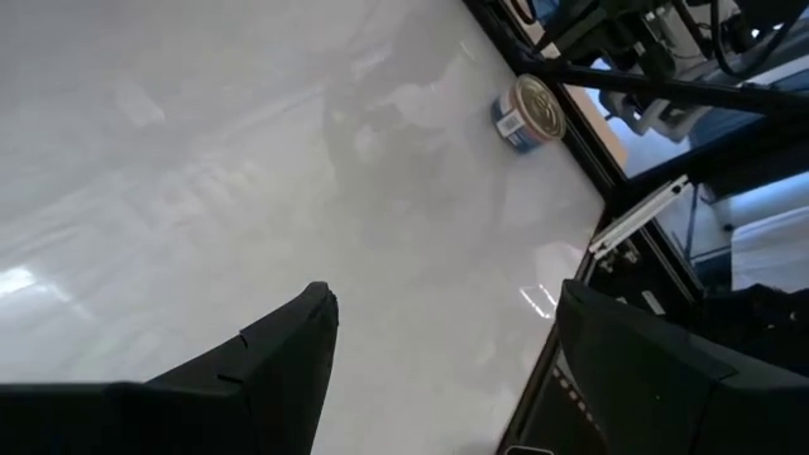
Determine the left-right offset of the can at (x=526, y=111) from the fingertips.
right: 12.0 cm
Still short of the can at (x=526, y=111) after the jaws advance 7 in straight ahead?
yep
